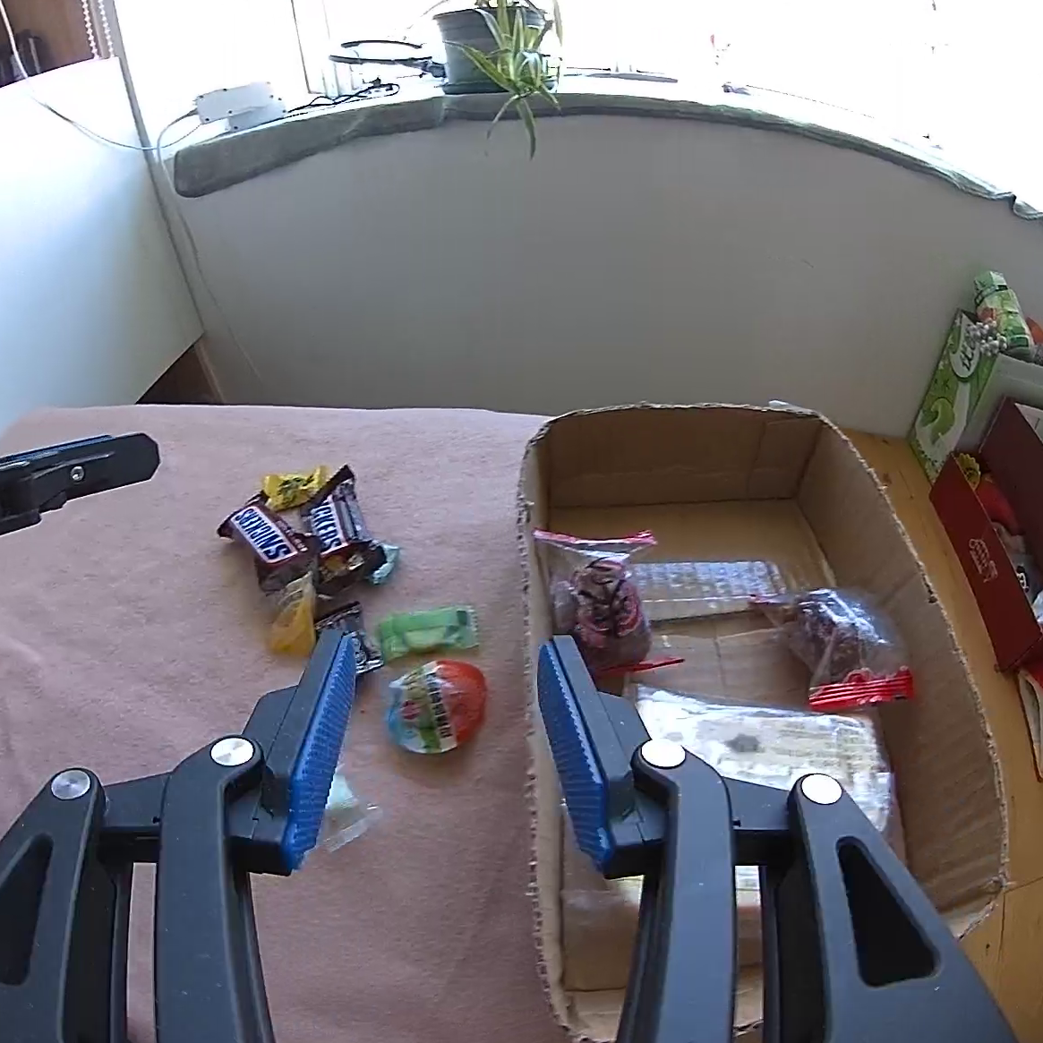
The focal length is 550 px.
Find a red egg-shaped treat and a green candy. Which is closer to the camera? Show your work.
Red egg-shaped treat: pixel (438, 705), depth ≈ 21.7 cm
Green candy: pixel (428, 629), depth ≈ 25.5 cm
Compare the depths: 21.7 < 25.5
Closer: red egg-shaped treat
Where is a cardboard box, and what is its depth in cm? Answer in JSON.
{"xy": [532, 516], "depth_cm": 23.2}
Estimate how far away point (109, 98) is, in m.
0.52
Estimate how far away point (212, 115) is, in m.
0.60
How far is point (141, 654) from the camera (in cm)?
26.9
